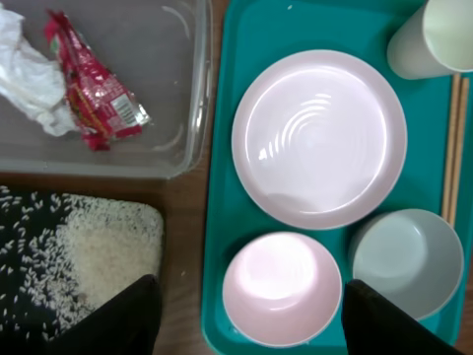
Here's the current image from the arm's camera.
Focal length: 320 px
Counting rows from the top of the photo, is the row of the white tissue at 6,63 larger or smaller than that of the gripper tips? Smaller
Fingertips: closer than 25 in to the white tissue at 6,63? Yes
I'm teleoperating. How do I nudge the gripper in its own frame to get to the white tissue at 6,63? 8.7 in to the left, 1.6 in up, 9.0 in forward
